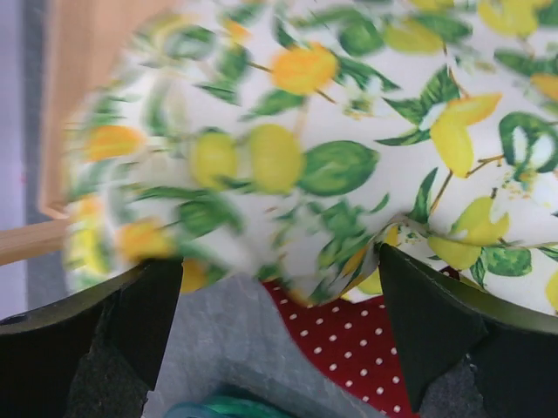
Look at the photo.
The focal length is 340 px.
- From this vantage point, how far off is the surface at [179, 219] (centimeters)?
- Roughly 11.5 centimeters from the viewpoint.
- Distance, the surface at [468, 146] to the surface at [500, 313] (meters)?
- I'd say 0.045 meters.
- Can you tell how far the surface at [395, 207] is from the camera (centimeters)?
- Estimated at 10.1 centimeters.
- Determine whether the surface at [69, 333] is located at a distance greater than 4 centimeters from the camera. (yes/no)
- Yes.
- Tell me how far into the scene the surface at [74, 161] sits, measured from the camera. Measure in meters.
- I'd say 0.143 meters.
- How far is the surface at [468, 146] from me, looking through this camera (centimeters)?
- 9.4 centimeters or so.
